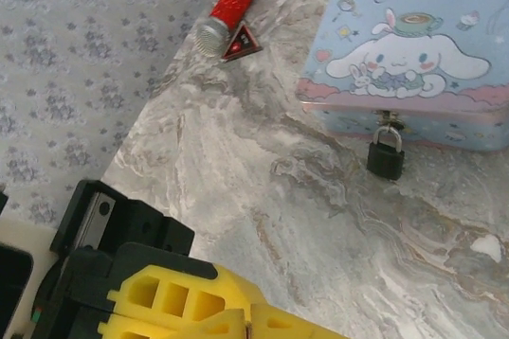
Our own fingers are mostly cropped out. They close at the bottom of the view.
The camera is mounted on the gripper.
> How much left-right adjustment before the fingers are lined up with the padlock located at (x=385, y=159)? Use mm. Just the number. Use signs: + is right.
127
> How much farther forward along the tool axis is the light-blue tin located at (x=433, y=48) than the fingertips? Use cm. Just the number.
23.6
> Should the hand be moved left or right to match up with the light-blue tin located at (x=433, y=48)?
right
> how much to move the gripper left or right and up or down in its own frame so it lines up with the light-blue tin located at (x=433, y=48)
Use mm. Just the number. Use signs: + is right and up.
[148, 47]
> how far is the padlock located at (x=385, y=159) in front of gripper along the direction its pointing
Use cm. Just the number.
24.1
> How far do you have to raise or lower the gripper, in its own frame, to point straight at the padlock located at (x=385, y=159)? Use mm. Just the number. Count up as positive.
-48
